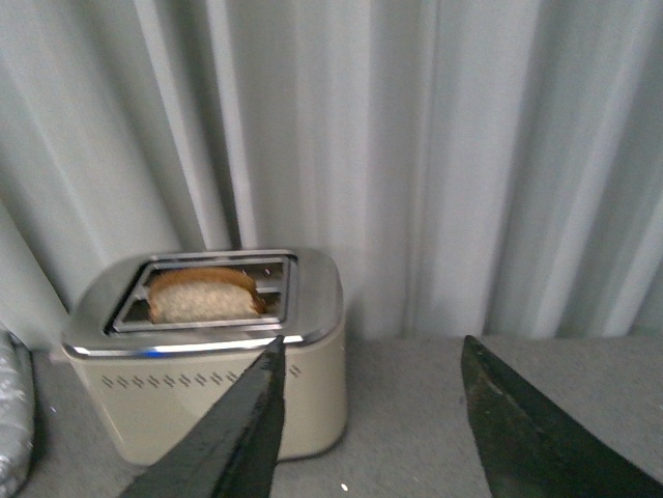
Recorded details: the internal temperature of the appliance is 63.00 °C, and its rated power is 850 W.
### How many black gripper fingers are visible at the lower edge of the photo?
Two.

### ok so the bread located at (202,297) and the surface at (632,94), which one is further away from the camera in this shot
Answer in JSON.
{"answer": "surface at (632,94)"}

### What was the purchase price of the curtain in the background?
The photo cannot show that.

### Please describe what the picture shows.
A cream and silver toaster holding a slice of bread stands on a grey surface before a pale curtain, with two dark gripper fingers in the foreground and part of a shiny silvery item at the left edge.

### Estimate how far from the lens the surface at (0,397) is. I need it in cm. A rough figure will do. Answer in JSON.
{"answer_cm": 47}

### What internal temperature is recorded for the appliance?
The recorded internal temperature of the appliance is 63.00 °C.

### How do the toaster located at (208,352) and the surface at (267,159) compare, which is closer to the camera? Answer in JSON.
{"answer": "toaster located at (208,352)"}

